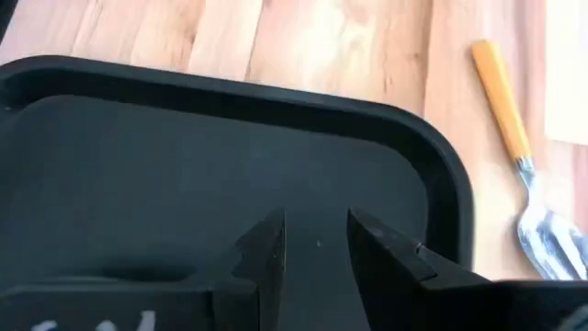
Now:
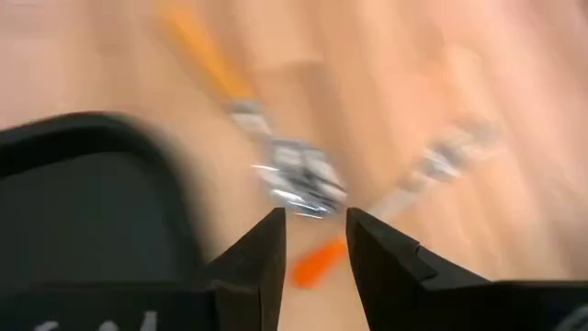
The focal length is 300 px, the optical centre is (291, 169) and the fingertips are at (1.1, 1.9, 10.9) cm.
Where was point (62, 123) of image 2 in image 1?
[370, 109]
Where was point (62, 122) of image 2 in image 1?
[369, 108]
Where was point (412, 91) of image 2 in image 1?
out of view
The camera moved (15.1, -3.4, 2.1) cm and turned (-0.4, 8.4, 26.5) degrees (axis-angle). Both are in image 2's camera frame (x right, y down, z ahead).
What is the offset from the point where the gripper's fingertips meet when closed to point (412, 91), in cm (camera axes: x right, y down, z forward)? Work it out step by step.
Match in image 1: out of view, so can't triangulate
Depth by eye ≈ 22.1 cm
Right of the camera = (x - centre x) * depth / focal length = (412 - 291) * 22.1 / 300 = 8.9 cm
Down from the camera = (y - centre y) * depth / focal length = (91 - 169) * 22.1 / 300 = -5.7 cm
From the fingertips = (right, down, depth) - fingertips = (8.9, -5.7, 22.1) - (1.1, 1.9, 10.9) = (7.8, -7.6, 11.2) cm
Would closing now pinch that exact spot? no
